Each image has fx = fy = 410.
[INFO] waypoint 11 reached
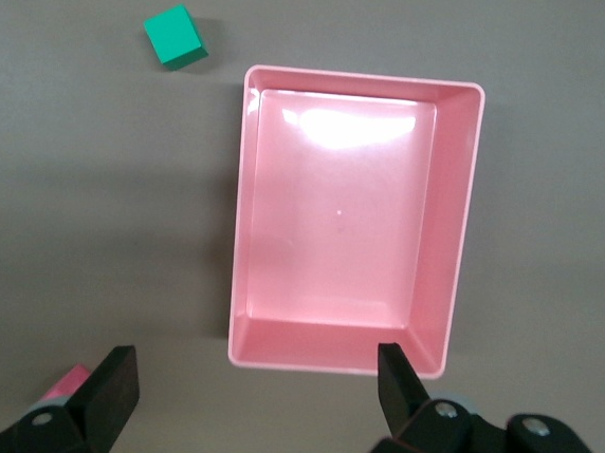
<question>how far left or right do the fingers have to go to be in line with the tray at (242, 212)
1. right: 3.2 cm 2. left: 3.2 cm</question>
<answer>2.</answer>
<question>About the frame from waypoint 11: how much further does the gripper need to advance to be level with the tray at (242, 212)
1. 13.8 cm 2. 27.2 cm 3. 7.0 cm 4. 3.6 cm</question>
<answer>2.</answer>
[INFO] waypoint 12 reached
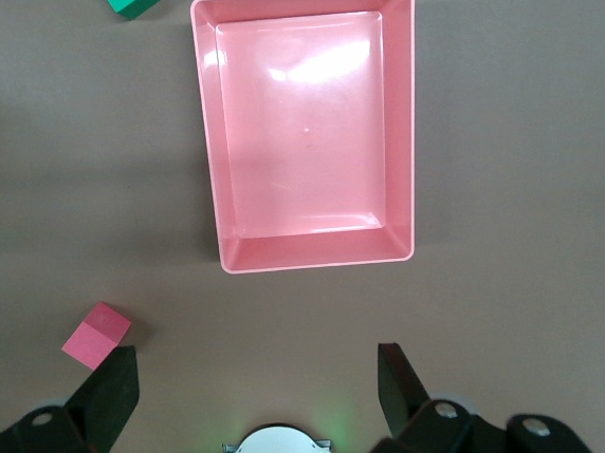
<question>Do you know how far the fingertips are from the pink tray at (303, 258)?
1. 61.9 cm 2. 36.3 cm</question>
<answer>2.</answer>
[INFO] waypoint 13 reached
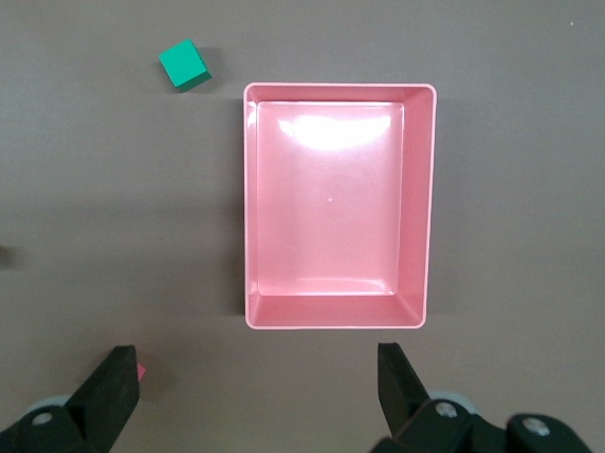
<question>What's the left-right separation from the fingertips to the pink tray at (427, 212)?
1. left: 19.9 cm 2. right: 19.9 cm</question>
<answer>2.</answer>
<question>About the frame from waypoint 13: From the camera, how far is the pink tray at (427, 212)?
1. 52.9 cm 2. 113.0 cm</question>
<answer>1.</answer>
